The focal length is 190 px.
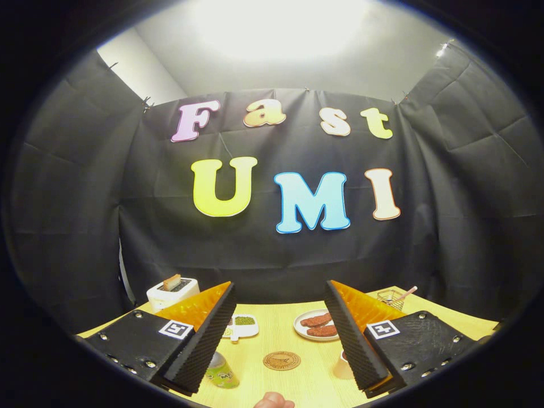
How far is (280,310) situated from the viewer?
571 millimetres

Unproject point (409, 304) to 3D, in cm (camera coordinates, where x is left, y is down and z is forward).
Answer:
(-52.8, 44.2, 46.7)

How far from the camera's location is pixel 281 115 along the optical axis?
3.051 ft

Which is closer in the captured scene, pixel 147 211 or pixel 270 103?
pixel 147 211

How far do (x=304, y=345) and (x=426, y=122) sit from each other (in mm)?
1449

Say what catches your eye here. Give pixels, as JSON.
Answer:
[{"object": "table", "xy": [311, 385]}]

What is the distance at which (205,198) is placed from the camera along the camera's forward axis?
2.662ft

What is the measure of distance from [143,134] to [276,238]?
3.518 ft

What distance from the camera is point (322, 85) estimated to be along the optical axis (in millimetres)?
1707

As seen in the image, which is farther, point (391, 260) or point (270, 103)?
point (270, 103)

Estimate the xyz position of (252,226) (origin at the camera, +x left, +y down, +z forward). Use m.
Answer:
(0.085, 0.110, 0.792)

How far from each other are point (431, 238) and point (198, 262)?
1203 mm

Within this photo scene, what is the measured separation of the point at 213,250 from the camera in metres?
0.768

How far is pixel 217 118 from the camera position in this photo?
0.919 metres

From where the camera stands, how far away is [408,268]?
76.3cm

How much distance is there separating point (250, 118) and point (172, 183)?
0.567 meters

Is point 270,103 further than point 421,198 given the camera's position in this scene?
Yes

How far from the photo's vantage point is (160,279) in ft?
2.385
